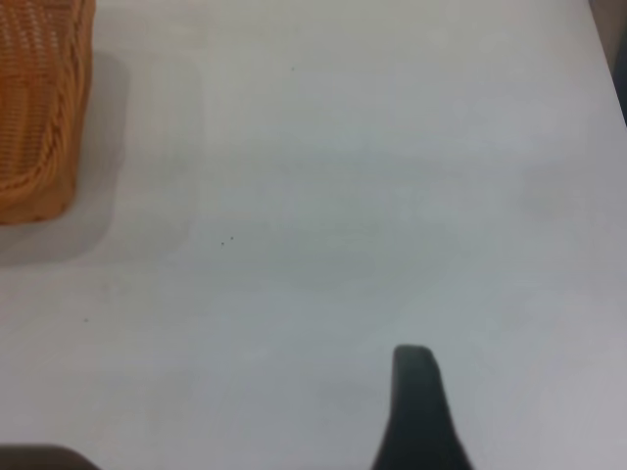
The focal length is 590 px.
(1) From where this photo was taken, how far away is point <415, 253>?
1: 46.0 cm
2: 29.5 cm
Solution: 1: 46.0 cm
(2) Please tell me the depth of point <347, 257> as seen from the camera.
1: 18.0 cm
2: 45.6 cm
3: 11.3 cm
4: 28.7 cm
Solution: 2: 45.6 cm
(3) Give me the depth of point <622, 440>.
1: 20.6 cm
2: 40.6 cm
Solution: 2: 40.6 cm
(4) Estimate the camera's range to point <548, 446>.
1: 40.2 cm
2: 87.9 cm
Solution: 1: 40.2 cm
